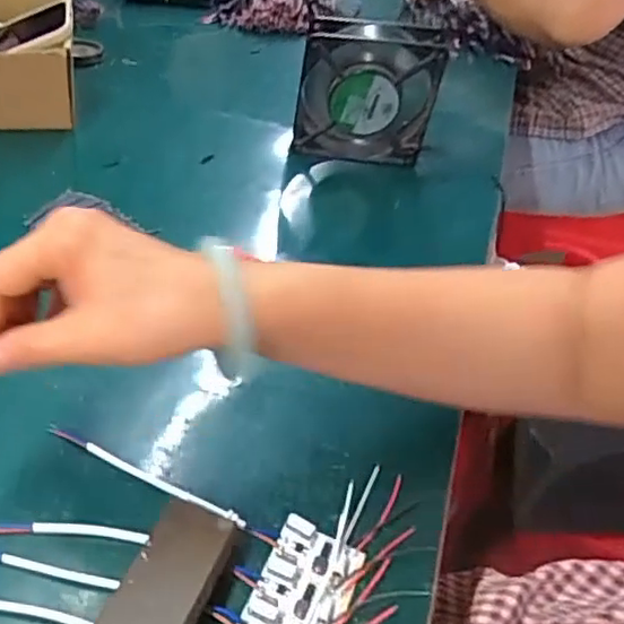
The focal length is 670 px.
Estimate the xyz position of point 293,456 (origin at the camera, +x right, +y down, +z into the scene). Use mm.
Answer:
(-16, 82, 389)

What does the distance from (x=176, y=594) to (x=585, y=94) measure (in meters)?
1.048

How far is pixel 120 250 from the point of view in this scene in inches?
10.81

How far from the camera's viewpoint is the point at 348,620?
0.318m

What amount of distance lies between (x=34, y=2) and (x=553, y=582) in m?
0.686

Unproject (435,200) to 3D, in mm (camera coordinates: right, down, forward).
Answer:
(113, -114, 718)

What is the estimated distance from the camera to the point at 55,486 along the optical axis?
0.336m

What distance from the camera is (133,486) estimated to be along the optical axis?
34.5 centimetres

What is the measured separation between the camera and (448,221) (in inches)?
29.22

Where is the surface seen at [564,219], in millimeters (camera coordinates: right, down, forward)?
(393, -153, 1213)

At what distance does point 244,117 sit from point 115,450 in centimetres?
44.6

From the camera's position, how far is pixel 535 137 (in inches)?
43.44

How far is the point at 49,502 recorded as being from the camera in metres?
0.328

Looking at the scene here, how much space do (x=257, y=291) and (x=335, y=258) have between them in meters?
0.430

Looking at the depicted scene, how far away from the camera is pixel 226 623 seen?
30.3cm

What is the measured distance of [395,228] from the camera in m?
0.726
